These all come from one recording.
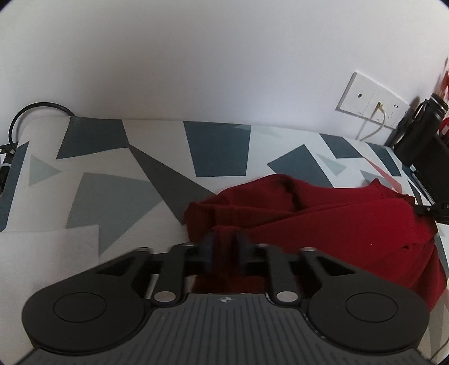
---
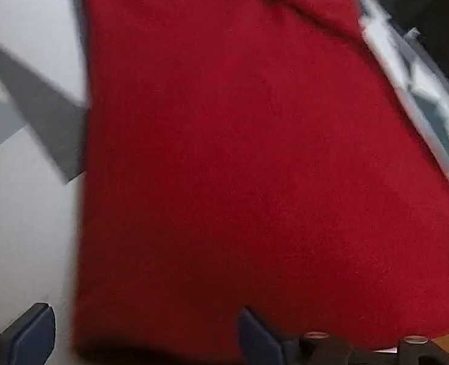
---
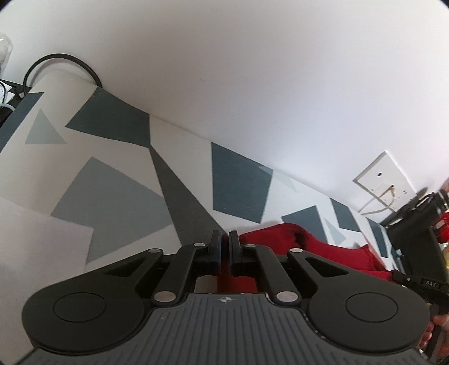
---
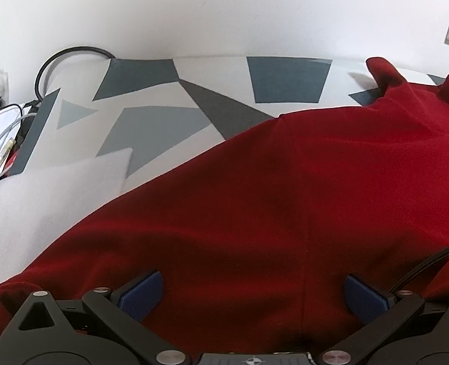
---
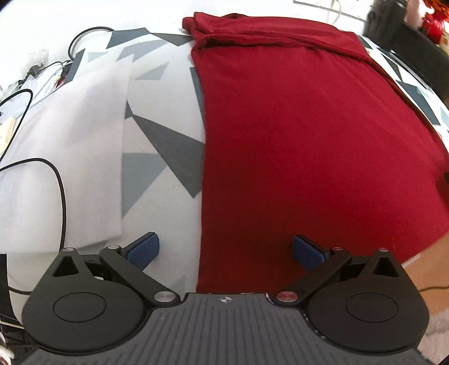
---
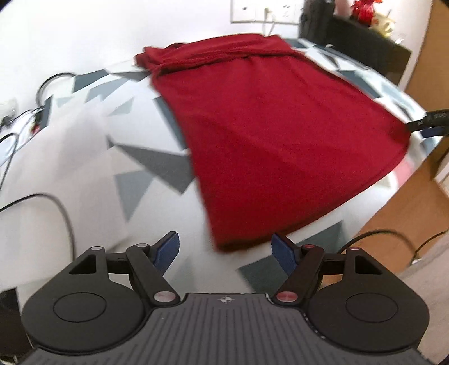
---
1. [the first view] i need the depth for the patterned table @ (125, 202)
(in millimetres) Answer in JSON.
{"result_mm": 191}
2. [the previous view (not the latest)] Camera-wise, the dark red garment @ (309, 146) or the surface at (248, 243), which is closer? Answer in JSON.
{"result": "surface at (248, 243)"}
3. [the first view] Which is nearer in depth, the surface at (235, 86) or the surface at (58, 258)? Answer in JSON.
{"result": "surface at (58, 258)"}
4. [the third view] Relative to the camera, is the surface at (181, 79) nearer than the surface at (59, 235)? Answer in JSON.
{"result": false}
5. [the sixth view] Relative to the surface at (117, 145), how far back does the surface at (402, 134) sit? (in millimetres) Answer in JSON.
{"result_mm": 42}
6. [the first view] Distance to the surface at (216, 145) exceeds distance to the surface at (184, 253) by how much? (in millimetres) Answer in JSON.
{"result_mm": 184}
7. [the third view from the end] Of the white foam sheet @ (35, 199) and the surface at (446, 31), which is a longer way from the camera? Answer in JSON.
{"result": "surface at (446, 31)"}
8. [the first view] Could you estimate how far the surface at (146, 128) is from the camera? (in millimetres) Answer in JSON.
{"result_mm": 268}
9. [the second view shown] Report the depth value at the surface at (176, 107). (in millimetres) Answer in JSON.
{"result_mm": 284}
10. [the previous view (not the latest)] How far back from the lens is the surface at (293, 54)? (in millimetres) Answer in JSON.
{"result_mm": 278}
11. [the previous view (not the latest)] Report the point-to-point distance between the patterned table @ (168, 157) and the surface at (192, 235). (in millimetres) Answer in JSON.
{"result_mm": 76}
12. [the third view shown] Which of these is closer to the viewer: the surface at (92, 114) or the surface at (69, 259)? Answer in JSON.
{"result": "surface at (69, 259)"}
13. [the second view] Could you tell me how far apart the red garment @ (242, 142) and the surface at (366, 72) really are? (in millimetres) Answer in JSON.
{"result_mm": 272}
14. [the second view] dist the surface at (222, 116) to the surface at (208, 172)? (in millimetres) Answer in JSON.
{"result_mm": 53}
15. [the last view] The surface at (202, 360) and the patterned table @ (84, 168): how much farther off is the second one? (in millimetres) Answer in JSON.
{"result_mm": 187}
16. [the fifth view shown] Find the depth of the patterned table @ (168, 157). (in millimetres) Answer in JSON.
{"result_mm": 184}
